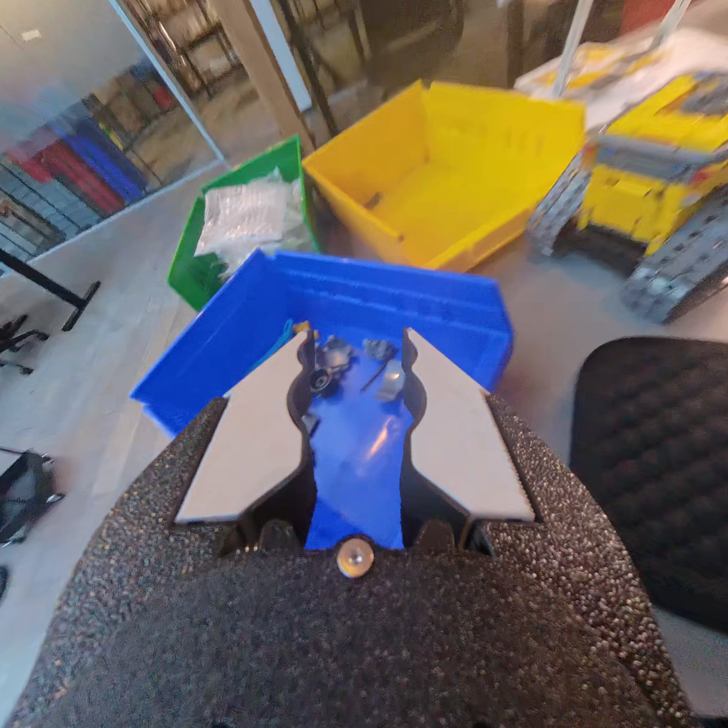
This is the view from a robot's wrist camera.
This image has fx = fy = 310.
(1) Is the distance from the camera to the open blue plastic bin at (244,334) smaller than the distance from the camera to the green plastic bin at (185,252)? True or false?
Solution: true
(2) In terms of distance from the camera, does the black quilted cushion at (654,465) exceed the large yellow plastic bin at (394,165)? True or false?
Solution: false
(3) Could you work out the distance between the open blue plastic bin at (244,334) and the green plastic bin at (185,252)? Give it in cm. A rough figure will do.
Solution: 19 centimeters
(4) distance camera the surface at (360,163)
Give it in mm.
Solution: 479 millimeters
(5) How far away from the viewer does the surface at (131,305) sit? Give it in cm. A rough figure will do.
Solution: 230 centimeters
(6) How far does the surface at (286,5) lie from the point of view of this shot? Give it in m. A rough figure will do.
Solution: 1.41 meters
